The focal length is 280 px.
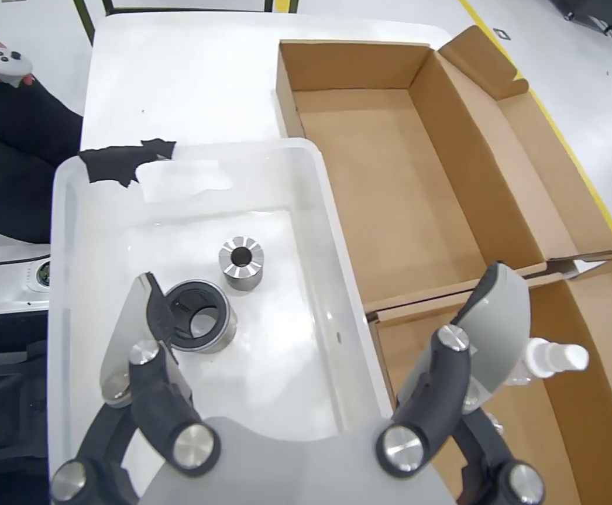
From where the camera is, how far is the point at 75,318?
0.179 metres

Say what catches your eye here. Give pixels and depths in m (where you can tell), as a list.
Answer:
- clear bin [339, 284]
- smaller steel bushing [241, 275]: 0.233 m

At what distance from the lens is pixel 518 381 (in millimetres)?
190

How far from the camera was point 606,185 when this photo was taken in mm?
1404

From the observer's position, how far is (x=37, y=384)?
1.565ft

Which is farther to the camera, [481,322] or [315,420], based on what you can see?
[315,420]

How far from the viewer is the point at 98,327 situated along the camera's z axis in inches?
9.25

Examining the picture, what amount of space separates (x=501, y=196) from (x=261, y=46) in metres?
0.392

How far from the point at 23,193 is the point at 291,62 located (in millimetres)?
491

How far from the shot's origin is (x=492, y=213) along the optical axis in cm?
31.4

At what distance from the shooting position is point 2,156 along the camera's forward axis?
0.428 meters

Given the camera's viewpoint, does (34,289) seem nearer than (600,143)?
Yes

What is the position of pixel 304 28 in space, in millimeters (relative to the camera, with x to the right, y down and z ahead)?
(-4, -360, 441)

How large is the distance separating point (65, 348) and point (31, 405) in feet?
1.639

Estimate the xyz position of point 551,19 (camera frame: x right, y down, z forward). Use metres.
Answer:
(2.077, -1.978, 2.121)

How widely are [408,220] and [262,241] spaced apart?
17.5 centimetres

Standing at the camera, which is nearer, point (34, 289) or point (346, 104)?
point (346, 104)

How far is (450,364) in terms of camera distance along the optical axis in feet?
0.250
